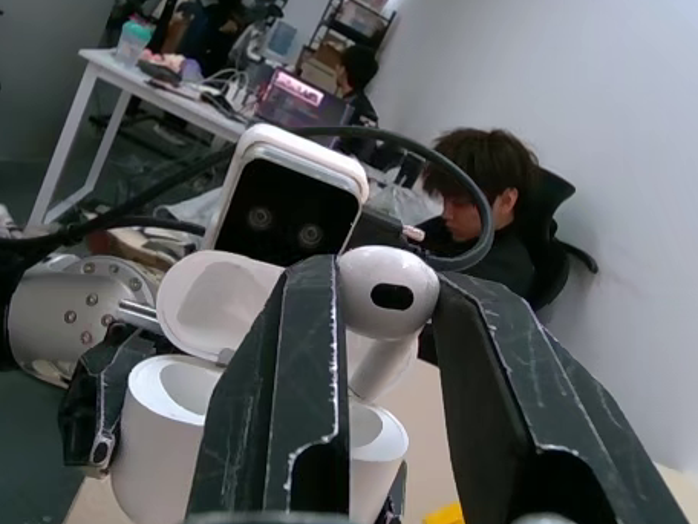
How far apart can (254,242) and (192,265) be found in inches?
1.38

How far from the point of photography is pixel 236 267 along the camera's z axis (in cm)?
17.0

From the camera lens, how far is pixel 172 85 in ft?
6.110

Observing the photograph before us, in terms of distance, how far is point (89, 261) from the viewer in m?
0.269

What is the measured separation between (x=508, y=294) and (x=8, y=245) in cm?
25.7

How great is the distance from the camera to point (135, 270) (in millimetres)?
259

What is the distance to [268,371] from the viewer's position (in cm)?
6.8

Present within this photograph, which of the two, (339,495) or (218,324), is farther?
(218,324)

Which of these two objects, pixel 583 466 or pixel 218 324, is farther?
pixel 218 324

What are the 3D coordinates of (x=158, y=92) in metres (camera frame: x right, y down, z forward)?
(-0.553, -0.492, 1.739)

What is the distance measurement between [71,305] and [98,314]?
0.052 ft

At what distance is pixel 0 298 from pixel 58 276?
0.098 feet

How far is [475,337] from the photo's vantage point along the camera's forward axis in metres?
0.077

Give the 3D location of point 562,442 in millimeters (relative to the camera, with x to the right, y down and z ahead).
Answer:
(22, 18, 62)

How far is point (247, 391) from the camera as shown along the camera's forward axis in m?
0.066

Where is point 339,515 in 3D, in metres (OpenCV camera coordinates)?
(-0.001, 0.025, 0.061)

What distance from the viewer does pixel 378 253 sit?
0.339 feet

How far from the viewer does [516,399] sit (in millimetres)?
65

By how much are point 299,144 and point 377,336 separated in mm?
104
